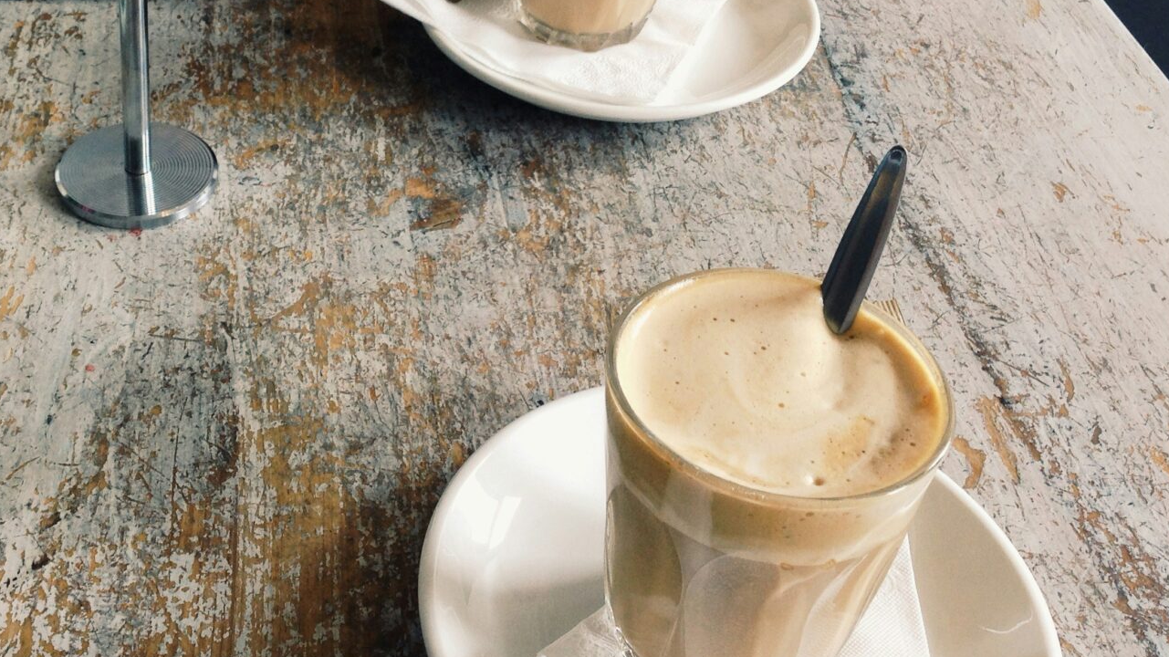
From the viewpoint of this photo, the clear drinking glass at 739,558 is 17.6 in away.
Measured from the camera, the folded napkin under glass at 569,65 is 26.9 in away.
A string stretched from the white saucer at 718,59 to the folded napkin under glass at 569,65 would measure 2.4 in.
